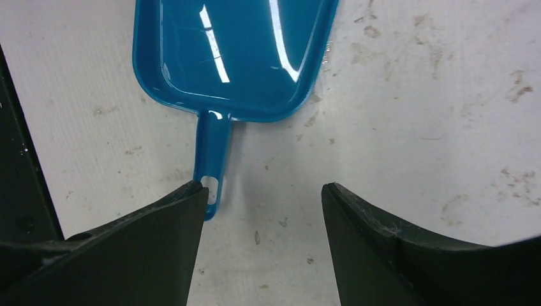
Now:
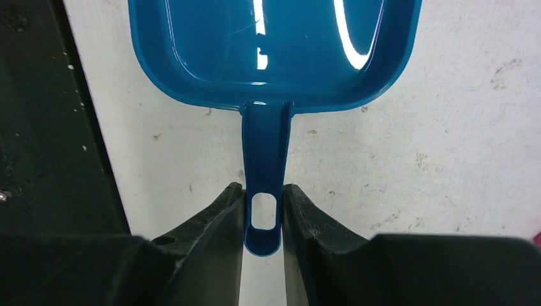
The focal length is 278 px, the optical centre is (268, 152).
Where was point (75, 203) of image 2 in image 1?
out of view
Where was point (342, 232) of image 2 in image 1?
on the gripper
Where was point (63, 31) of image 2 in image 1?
[56, 229]
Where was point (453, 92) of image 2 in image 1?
hidden
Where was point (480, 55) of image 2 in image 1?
[416, 197]
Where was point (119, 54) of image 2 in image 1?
hidden
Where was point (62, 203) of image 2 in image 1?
out of view
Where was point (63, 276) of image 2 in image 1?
on the gripper
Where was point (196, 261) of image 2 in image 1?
on the gripper
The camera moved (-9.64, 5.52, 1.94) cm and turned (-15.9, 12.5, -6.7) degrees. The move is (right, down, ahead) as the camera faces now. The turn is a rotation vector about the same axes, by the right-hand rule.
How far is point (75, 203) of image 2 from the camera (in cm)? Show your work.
In image 1: out of view, so can't triangulate
Depth ~ 21.9 cm
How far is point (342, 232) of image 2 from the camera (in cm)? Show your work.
In image 1: it moves with the camera, so can't triangulate
Depth ~ 7.8 cm
